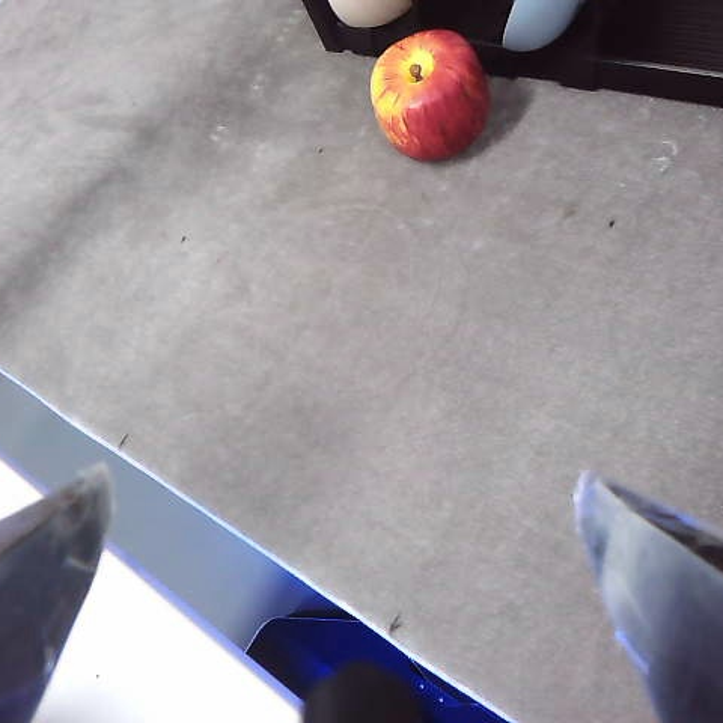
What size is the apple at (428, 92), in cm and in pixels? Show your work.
Physical size ≈ 7.4 cm
Edge pixels: (402, 39), (458, 151)
Size in pixels = √((458 − 402)² + (151 − 39)²) = 125 px
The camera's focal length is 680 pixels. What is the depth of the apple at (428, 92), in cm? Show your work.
Depth = focal length × physical size / size in pixels = 680 × 7.4 / 125 = 40.3 cm
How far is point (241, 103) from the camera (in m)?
0.551
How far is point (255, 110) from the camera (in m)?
0.541
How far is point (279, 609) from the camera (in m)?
1.163
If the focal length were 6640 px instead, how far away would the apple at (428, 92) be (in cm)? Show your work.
Depth = focal length × physical size / size in pixels = 6640 × 7.4 / 125 = 393.1 cm
